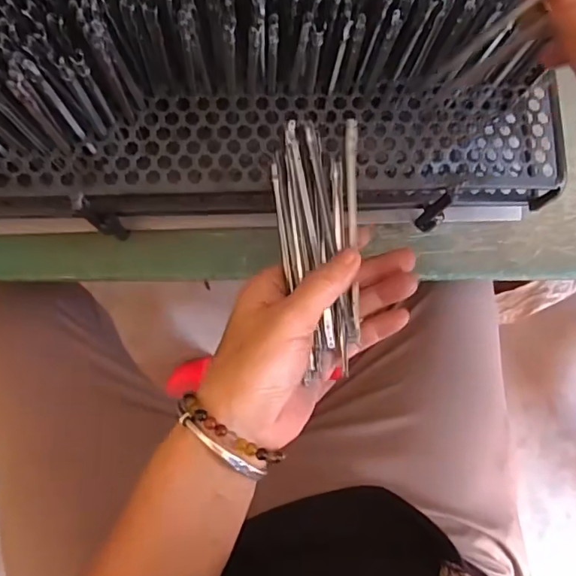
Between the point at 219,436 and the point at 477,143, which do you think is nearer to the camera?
the point at 219,436

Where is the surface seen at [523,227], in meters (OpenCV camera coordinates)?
(0.190, -0.049, 0.406)

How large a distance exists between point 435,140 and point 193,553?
0.880 ft

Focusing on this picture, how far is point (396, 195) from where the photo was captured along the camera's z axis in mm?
345

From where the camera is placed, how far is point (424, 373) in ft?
1.510

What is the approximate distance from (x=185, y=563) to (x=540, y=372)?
92.5cm

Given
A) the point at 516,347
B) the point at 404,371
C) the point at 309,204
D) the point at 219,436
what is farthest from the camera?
the point at 516,347

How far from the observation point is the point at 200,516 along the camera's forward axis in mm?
263

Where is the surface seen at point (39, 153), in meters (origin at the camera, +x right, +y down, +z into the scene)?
(-0.142, -0.077, 0.309)

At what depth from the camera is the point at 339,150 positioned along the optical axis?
310 millimetres

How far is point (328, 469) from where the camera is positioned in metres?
0.428

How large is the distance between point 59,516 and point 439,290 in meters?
0.387

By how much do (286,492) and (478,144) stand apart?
0.299m

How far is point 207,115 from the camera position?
31.3 cm

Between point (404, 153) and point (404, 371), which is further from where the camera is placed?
point (404, 371)

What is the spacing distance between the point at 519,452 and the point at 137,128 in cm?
98.9

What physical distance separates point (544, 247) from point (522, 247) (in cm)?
1.8

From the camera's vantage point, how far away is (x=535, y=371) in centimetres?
100.5

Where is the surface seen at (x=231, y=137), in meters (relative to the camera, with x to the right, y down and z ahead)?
(-0.033, -0.090, 0.312)

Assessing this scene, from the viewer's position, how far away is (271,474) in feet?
1.374

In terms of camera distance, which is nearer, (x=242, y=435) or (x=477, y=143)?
(x=242, y=435)

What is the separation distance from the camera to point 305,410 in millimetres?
286

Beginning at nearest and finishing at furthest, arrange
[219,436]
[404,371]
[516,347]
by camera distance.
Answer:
1. [219,436]
2. [404,371]
3. [516,347]
